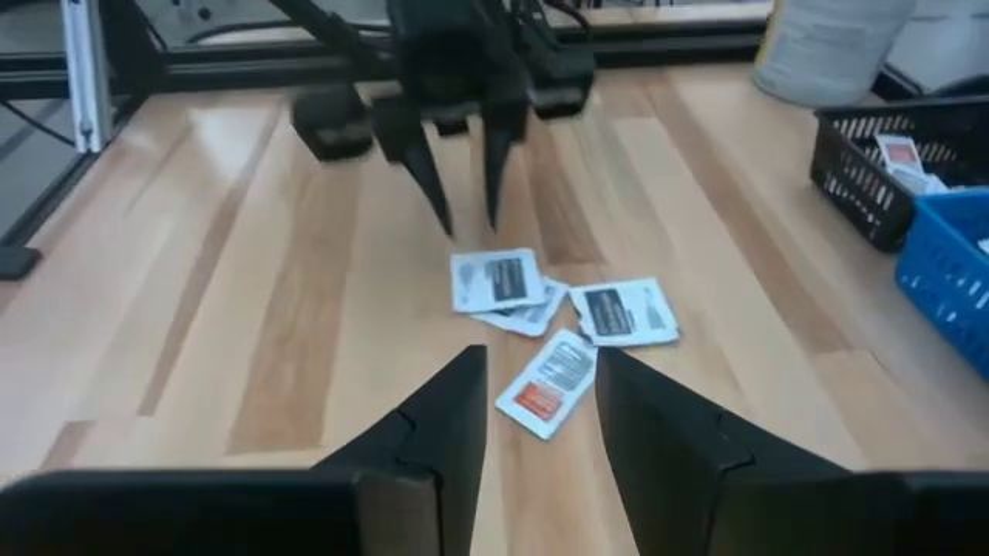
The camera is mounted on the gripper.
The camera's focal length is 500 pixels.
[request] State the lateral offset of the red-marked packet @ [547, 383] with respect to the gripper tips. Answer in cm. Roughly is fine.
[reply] right: 2
